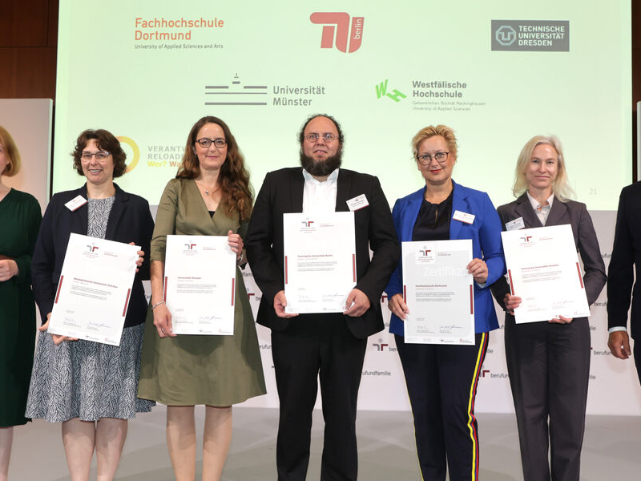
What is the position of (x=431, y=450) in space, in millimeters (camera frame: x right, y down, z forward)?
(470, 884, 2518)

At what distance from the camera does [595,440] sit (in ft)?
13.6

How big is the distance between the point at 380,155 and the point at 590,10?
2053 mm

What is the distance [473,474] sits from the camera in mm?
2445

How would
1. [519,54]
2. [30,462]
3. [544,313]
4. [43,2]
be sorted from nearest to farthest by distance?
[544,313] → [30,462] → [519,54] → [43,2]

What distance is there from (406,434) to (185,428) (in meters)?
2.12

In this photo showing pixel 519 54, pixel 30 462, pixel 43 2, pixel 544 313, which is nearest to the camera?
pixel 544 313

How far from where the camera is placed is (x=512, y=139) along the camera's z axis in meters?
4.84

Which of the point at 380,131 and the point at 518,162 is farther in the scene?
the point at 380,131

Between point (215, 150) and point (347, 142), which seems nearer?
point (215, 150)

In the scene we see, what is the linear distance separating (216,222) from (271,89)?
264 cm

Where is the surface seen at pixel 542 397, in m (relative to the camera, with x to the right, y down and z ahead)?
(0.94, 0.66, 2.50)

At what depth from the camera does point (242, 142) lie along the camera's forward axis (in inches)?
196

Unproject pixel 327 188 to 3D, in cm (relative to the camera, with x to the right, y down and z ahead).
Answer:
(3, -22, 258)

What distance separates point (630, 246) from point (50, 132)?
4816 millimetres

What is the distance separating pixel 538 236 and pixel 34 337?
2.23m

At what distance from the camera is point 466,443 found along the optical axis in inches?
96.3

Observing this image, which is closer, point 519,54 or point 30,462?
point 30,462

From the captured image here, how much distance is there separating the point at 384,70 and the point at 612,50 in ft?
6.04

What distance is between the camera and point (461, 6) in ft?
15.9

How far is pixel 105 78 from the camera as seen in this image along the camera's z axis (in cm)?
504

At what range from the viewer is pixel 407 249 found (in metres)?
2.50

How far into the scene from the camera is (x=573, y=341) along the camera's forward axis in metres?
2.46
